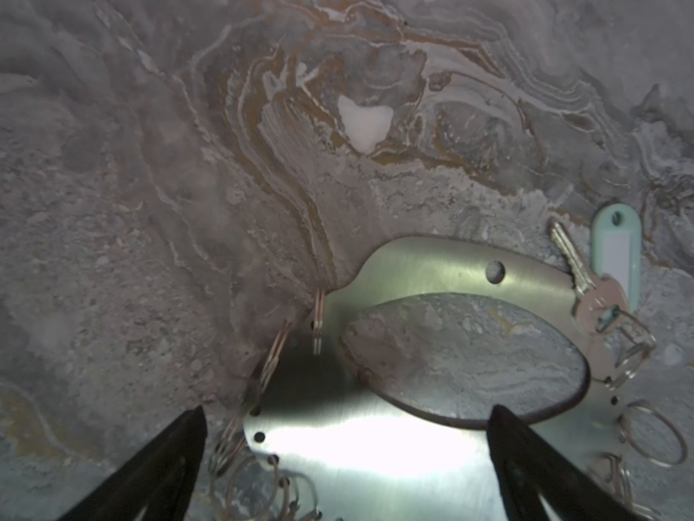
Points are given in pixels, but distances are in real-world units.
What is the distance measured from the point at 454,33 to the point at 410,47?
1.9 centimetres

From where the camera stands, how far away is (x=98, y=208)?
0.317 feet

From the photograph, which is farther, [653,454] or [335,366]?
[653,454]

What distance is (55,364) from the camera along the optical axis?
9.8 cm

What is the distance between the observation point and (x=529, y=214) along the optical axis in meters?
0.123

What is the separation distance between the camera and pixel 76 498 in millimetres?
103

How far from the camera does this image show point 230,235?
4.10 inches

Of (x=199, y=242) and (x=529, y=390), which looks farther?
(x=529, y=390)

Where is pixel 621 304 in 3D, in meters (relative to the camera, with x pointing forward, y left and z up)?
(0.134, -0.126, -0.019)

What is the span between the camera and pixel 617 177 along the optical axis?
5.07 inches

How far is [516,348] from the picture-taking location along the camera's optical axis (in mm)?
127

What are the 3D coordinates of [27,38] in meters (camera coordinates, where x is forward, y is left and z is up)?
(0.090, 0.100, 0.065)

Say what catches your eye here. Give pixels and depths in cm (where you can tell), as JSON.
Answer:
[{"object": "pale green tag", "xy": [615, 252], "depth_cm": 13.0}, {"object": "keyring", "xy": [383, 442]}]

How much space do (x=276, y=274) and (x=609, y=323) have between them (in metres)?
0.150

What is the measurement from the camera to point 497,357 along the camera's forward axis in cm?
12.6

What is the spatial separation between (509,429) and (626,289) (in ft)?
0.332

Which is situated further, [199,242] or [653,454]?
[653,454]

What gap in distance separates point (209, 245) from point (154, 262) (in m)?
0.019
